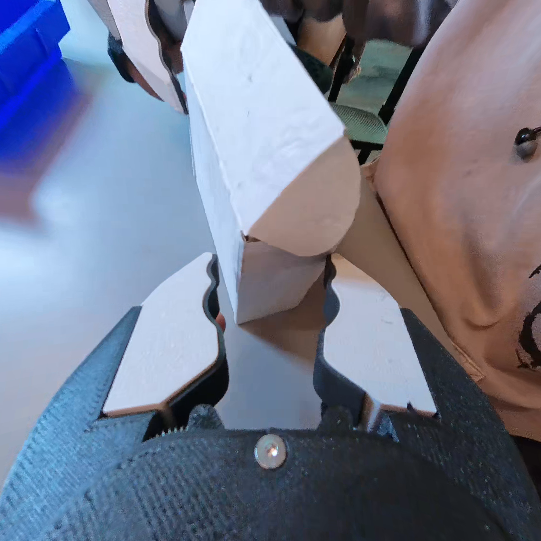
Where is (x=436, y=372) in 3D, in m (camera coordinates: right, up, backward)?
(0.045, -0.027, -0.069)

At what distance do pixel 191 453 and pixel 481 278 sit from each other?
0.272m

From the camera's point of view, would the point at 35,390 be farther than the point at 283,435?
Yes

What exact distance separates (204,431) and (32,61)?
0.382 m

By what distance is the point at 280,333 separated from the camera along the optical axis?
199mm

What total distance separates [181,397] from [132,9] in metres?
0.253

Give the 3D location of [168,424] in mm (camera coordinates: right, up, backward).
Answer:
(-25, -38, -64)

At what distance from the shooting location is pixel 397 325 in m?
0.084

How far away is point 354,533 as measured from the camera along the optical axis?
4.0 centimetres

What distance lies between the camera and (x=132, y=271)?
0.672 feet

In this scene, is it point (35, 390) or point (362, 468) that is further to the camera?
point (35, 390)

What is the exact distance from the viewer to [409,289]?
23.7cm

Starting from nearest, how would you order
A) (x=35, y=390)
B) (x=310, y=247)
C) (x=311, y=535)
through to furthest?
(x=311, y=535), (x=310, y=247), (x=35, y=390)

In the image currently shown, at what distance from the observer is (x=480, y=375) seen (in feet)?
0.731

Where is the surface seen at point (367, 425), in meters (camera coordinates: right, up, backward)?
(0.025, -0.039, -0.065)

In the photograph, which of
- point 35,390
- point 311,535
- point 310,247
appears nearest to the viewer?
point 311,535

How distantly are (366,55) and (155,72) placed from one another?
279.9cm

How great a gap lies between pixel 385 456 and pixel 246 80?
0.127 metres

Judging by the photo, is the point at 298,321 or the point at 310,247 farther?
the point at 298,321

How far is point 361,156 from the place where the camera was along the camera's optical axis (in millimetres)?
453

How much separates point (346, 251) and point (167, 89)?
195mm

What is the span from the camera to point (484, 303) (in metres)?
0.228

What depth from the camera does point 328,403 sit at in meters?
0.075
